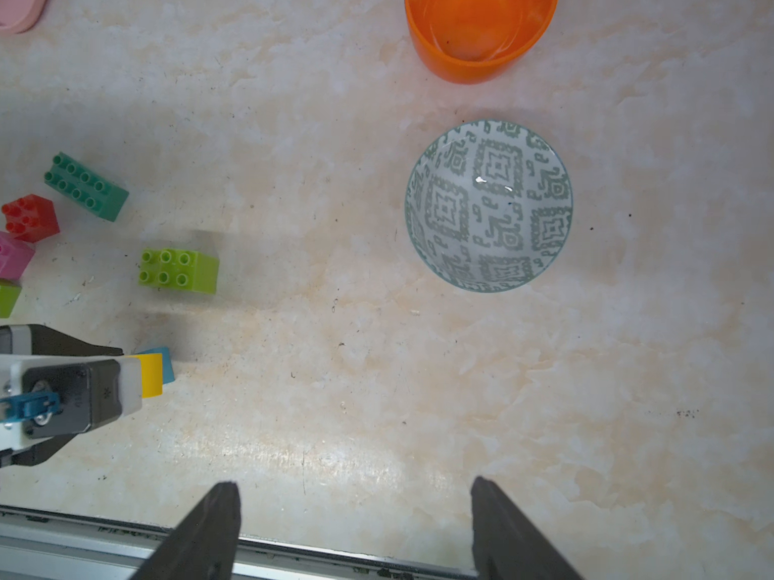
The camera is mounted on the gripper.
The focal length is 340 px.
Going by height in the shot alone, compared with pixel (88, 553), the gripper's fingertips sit higher.
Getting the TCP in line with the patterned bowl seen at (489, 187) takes 10.4 centimetres right and 3.8 centimetres up.
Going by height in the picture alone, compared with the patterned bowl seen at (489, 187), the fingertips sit lower.
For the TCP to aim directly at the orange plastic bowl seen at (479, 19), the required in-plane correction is 9.8 centimetres right and 15.3 centimetres up.
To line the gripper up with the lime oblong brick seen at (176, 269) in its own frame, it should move 15.4 centimetres left and 2.1 centimetres down.
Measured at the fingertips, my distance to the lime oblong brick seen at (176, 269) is 25.3 centimetres.
